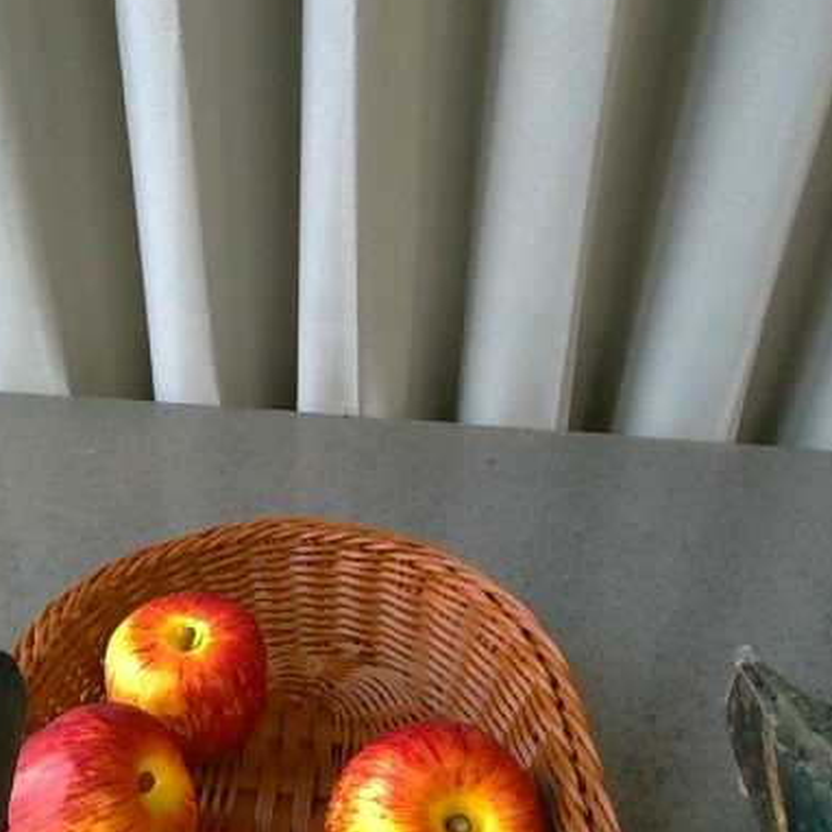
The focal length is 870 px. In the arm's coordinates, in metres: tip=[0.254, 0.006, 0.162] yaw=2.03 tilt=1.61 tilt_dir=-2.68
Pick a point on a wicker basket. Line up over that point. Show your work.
Wicker basket: at (578, 778)
Going straight down, the gripper lands: below the picture
Gap right in the picture ≈ 0.096 m
Gap up in the picture ≈ 0.140 m
Picture right, in the arm's axes = (cos(yaw), sin(yaw)) = (cos(2.03), sin(2.03)) = (-0.443, 0.896)
Picture up, in the arm's axes = (-sin(yaw), cos(yaw)) = (-0.896, -0.443)
Move = gap right · picture right + gap up · picture up = 0.096 · (-0.443, 0.896) + 0.140 · (-0.896, -0.443) = (-0.168, 0.024) m
New position = tip + move = (0.254, 0.006) + (-0.168, 0.024) = (0.086, 0.030) m
Distance to move = √((-0.168)² + 0.024²) = 0.170 m
Lined up already (within 0.02 m)? 0.170 ≥ 0.02, so no
